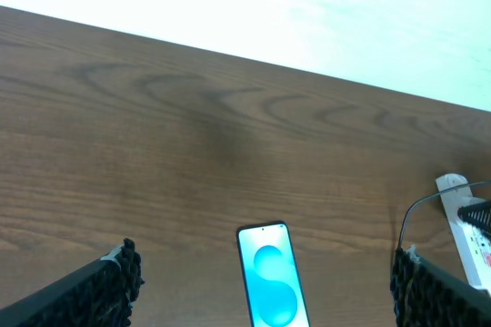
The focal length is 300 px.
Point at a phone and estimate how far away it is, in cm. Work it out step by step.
Pixel: (277, 309)
Edge pixels: (244, 282), (297, 272)
Apparent size = √((297 − 244)² + (282 − 272)²) = 54 px
Physical size ≈ 7.4 cm
Depth = focal length × physical size ÷ apparent size = 300 × 7.4 ÷ 54 = 41.1 cm
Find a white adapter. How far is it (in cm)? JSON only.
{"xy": [473, 244], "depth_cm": 51.2}
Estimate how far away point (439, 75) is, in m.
0.630
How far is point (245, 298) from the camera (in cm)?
37.9
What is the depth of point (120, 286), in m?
0.086
